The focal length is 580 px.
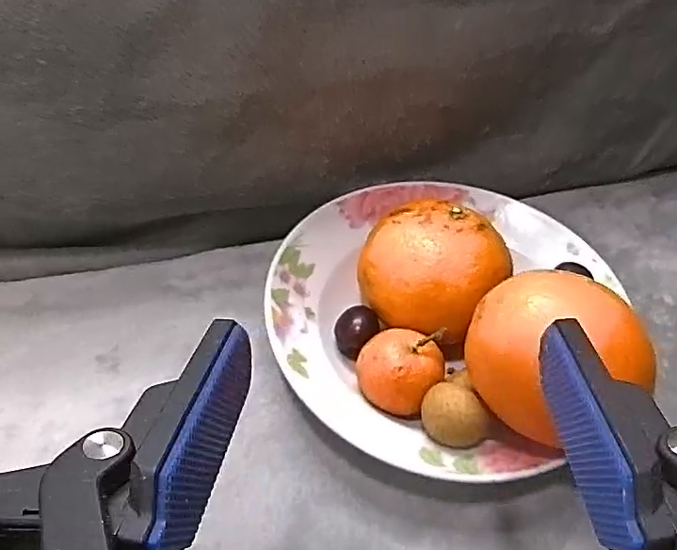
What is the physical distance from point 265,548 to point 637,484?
0.17 metres

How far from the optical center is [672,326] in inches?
11.76

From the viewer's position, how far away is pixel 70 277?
0.947 ft

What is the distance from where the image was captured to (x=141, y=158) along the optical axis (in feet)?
0.85

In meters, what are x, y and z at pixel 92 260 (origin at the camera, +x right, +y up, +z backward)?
(-0.134, 0.004, -0.297)

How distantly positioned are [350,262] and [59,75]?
0.551ft

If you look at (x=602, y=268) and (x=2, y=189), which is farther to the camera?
(x=602, y=268)

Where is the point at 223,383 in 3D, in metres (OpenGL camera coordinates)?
(-0.021, -0.021, -0.106)

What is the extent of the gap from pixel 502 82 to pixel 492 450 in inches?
7.82

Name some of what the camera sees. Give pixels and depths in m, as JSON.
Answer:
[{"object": "small tangerine", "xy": [401, 371], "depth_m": 0.232}, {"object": "brown longan", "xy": [455, 412], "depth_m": 0.219}, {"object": "rolled grey blanket", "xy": [217, 24], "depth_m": 0.223}, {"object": "floral white plate", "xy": [304, 268], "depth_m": 0.281}]

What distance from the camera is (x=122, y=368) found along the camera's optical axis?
25.5cm

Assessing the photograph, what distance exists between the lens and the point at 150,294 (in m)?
0.29

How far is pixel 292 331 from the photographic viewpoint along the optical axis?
25.2cm

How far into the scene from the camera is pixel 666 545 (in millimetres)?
64

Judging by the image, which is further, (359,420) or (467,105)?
(467,105)

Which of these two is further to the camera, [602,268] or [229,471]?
[602,268]

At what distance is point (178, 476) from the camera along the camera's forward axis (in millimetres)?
81

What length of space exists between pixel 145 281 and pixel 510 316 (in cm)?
18.8
